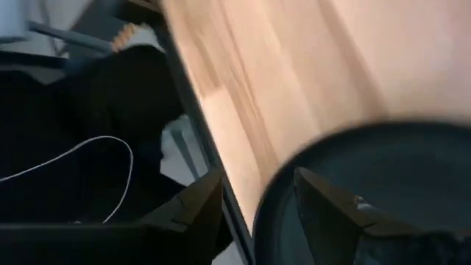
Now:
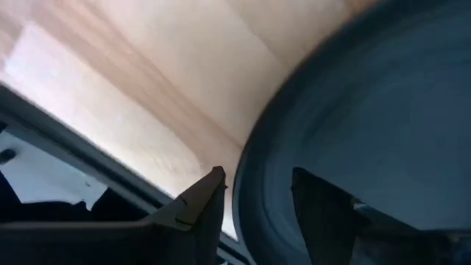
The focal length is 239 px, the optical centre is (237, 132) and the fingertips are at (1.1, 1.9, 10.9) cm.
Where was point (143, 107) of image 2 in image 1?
[248, 137]
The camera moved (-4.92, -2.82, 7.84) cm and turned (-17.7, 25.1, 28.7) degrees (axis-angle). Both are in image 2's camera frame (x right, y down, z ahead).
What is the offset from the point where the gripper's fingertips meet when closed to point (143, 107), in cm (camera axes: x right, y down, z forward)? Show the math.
In image 1: (248, 137)
Lens distortion: small, but the parallax is too slight for a reliable depth
Estimated depth ≈ 12.4 cm
Right of the camera = (x - centre x) × depth / focal length = (143 - 237) × 12.4 / 239 = -4.9 cm
Down from the camera = (y - centre y) × depth / focal length = (107 - 132) × 12.4 / 239 = -1.3 cm
Offset = (right, down, depth) - fingertips = (-4.9, -1.3, 12.4) - (1.1, 1.9, 10.9) = (-6.0, -3.2, 1.5) cm
Between the fingers? no
